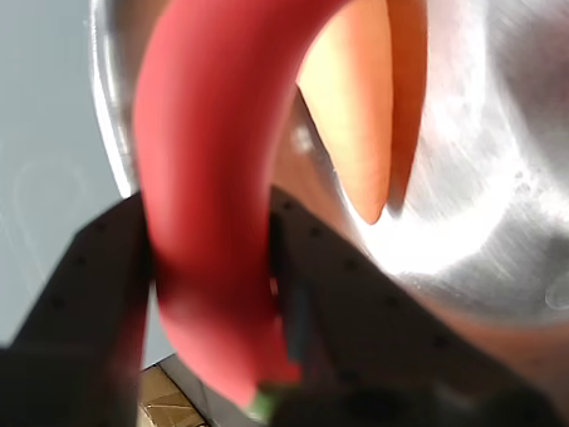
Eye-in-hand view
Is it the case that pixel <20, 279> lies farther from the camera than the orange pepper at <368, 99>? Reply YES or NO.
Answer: YES
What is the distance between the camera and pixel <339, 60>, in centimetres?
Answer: about 18.7 cm
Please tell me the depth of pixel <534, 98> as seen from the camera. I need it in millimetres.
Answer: about 169 mm
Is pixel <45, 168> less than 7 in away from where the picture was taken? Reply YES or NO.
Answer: NO
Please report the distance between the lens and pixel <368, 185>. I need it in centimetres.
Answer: about 21.9 cm
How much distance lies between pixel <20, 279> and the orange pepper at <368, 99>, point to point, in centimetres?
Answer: about 36.8 cm
